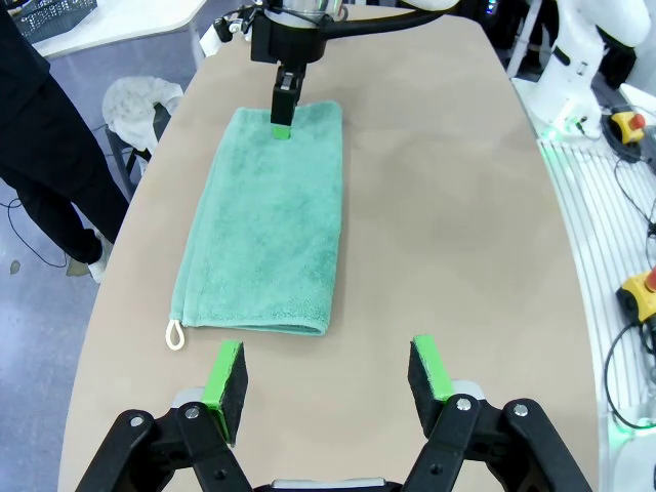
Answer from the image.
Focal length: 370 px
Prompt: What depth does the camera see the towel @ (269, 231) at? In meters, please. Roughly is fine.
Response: 0.43 meters from the camera.

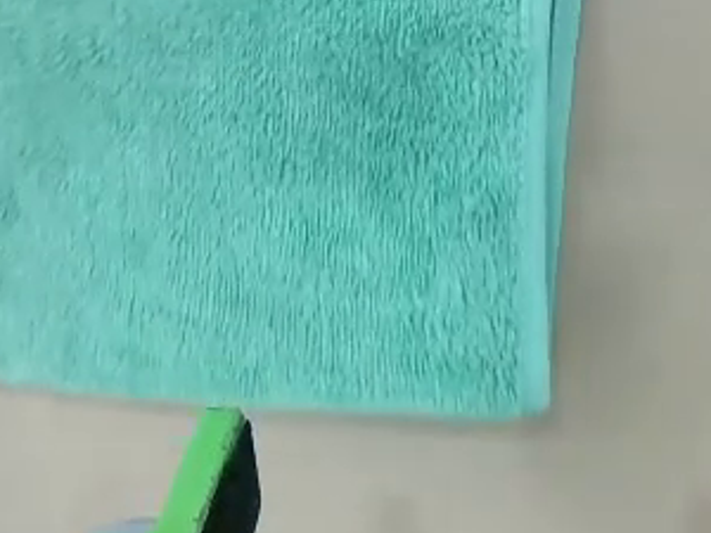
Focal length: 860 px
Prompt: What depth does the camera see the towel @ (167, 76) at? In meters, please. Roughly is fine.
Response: 0.23 meters from the camera.

